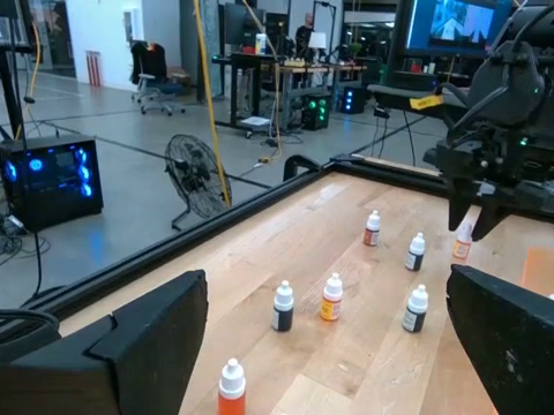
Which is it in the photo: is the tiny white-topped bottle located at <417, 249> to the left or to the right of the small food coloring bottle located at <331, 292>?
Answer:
Right
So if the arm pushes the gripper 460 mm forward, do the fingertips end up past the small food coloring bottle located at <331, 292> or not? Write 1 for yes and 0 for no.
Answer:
1
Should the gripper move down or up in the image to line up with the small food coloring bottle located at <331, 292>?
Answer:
Down
